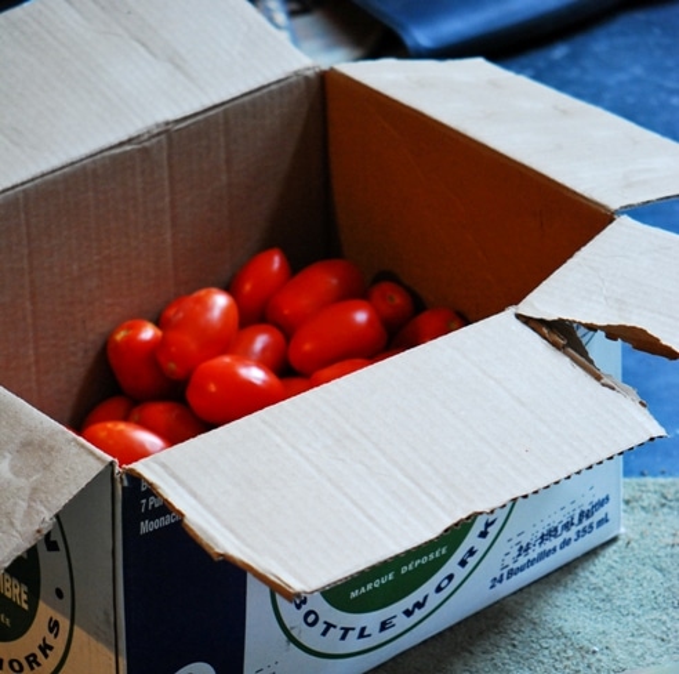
The photo places the box flap at (392, 456) at a depth of 3.9 ft.
From the viewpoint of this photo, the red tomato at (313, 292) is 5.2 ft away.
The direct distance between the red tomato at (313, 292) and the box flap at (392, 456) works out to 1.4 ft.
From where the picture was taken, point (407, 268) is about 5.3 ft away.
From the lens, point (450, 397) is about 4.1 ft away.
Point (72, 86) lies at a distance from point (450, 397) of about 1.5 ft.
Looking through the camera, point (72, 86) is about 4.9 ft away.
